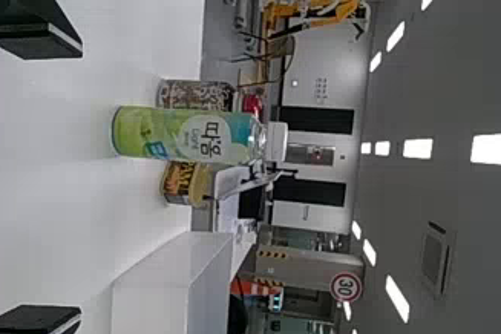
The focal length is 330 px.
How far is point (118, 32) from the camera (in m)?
0.343
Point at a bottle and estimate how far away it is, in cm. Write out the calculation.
Location: (210, 137)
Edges: (197, 160), (201, 110)
Span in pixels = √((201 − 197)² + (160 − 110)²) = 50 px
Physical span ≈ 5.1 cm
Distance from the camera = focal length × physical span / span in pixels = 330 × 5.1 / 50 = 33.7 cm
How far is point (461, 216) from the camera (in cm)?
347.9
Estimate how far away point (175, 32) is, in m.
0.485
